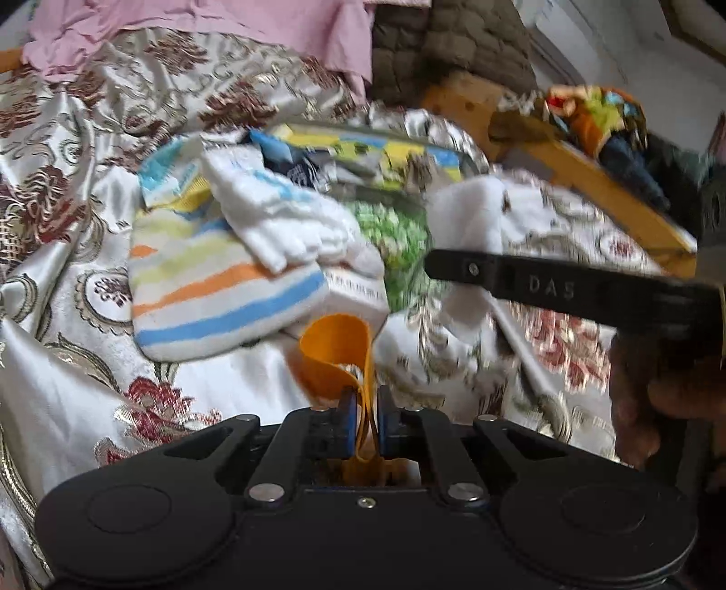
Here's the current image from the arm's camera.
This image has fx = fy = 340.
how far is the point at <263, 334> from the point at <615, 238> in real life
Use a full sentence. distance from the point at <615, 238> to the point at <263, 334> is roughly 47.5 centimeters
Which is the closer of the two, the point at <263, 334> or the point at <185, 542>? Use a full sentence. Out of the point at <263, 334> and the point at <185, 542>, closest to the camera is the point at <185, 542>.
What is the depth value of the point at <473, 228>? Use a full sentence. The point at <473, 228> has a depth from the camera of 17.6 centimeters.
Could you estimate how much farther the point at <261, 208> is from the camera than the point at <95, 425>? Use a full sentence. Depth-wise, the point at <261, 208> exceeds the point at <95, 425> by 8.3 centimeters.
